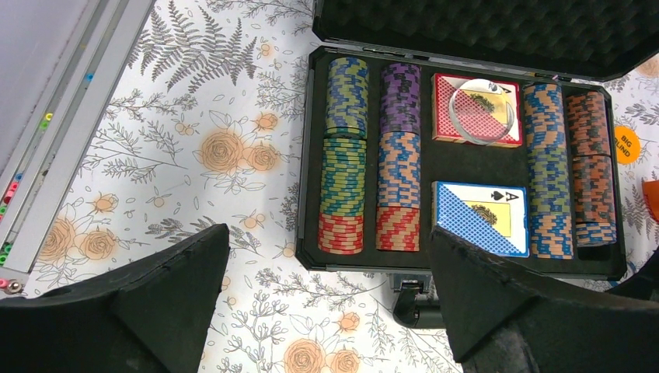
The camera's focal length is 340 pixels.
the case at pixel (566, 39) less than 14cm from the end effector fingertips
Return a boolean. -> False
